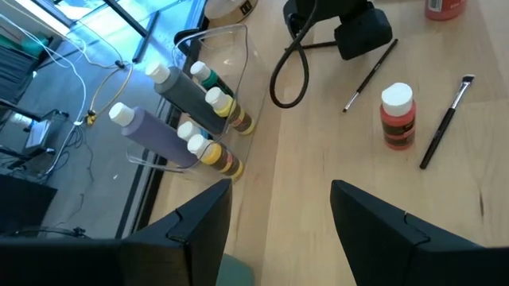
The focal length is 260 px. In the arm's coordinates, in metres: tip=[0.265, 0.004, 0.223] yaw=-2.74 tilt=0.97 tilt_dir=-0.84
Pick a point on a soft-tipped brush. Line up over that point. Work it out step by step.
Soft-tipped brush: pixel (469, 78)
Spot straight below the gripper: (355, 260)
Gap right in the picture ≈ 0.174 m
Gap up in the picture ≈ 0.195 m
Picture right, in the arm's axes = (cos(yaw), sin(yaw)) = (cos(-2.74), sin(-2.74)) = (-0.920, -0.391)
Picture up, in the arm's axes = (-sin(yaw), cos(yaw)) = (0.391, -0.920)
Move = gap right · picture right + gap up · picture up = 0.174 · (-0.920, -0.391) + 0.195 · (0.391, -0.920) = (-0.084, -0.247) m
Target = tip + move = (0.265, 0.004) + (-0.084, -0.247) = (0.181, -0.243) m
Distance to move = √((-0.084)² + (-0.247)²) = 0.261 m
Lined up before moving (within 0.02 m)? 0.261 ≥ 0.02, so no
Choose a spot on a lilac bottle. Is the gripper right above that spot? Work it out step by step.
Lilac bottle: pixel (145, 129)
Spot straight below the gripper: (355, 260)
Gap right in the picture ≈ -0.244 m
Gap up in the picture ≈ 0.173 m
Picture right, in the arm's axes = (cos(yaw), sin(yaw)) = (cos(-2.74), sin(-2.74)) = (-0.920, -0.391)
Picture up, in the arm's axes = (-sin(yaw), cos(yaw)) = (0.391, -0.920)
Move = gap right · picture right + gap up · picture up = -0.244 · (-0.920, -0.391) + 0.173 · (0.391, -0.920) = (0.292, -0.064) m
Target = tip + move = (0.265, 0.004) + (0.292, -0.064) = (0.557, -0.060) m
Distance to move = √(0.292² + (-0.064)²) = 0.299 m
Lined up (within 0.02 m)? 0.299 ≥ 0.02, so no
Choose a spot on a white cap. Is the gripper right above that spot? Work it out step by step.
White cap: pixel (396, 95)
Spot straight below the gripper: (355, 260)
Gap right in the picture ≈ 0.076 m
Gap up in the picture ≈ 0.130 m
Picture right, in the arm's axes = (cos(yaw), sin(yaw)) = (cos(-2.74), sin(-2.74)) = (-0.920, -0.391)
Picture up, in the arm's axes = (-sin(yaw), cos(yaw)) = (0.391, -0.920)
Move = gap right · picture right + gap up · picture up = 0.076 · (-0.920, -0.391) + 0.130 · (0.391, -0.920) = (-0.019, -0.149) m
Target = tip + move = (0.265, 0.004) + (-0.019, -0.149) = (0.246, -0.145) m
Distance to move = √((-0.019)² + (-0.149)²) = 0.150 m
Lined up (within 0.02 m)? 0.150 ≥ 0.02, so no
